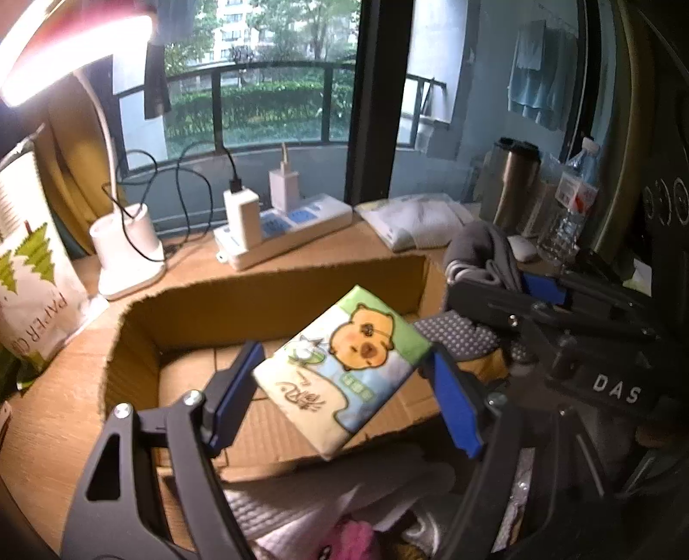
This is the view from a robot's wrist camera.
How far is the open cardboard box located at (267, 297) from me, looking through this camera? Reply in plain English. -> It's about 19.8 centimetres away.
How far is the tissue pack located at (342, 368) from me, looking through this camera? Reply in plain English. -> It's about 9.6 centimetres away.
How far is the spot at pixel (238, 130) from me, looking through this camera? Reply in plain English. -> It's about 38.1 centimetres away.
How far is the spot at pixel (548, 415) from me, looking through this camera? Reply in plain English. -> It's about 6.0 centimetres away.
